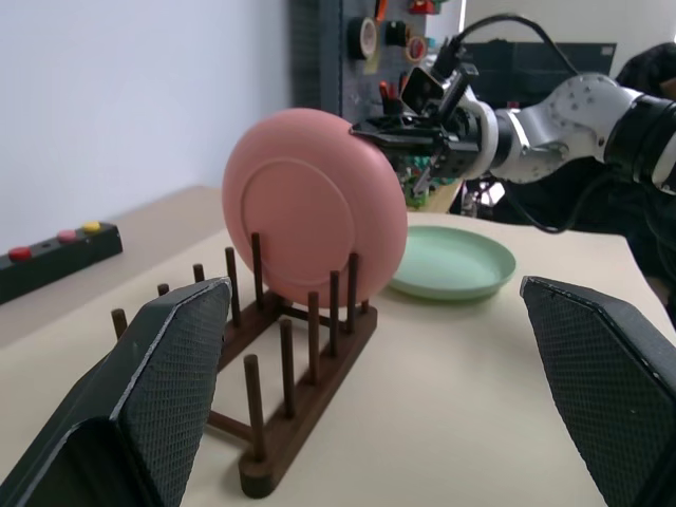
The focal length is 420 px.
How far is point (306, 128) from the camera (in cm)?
30.1
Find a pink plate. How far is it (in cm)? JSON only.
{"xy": [306, 185], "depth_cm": 30.9}
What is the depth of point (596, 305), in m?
0.075
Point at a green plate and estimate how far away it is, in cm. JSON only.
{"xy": [449, 264], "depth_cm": 51.1}
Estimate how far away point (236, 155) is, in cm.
33.1
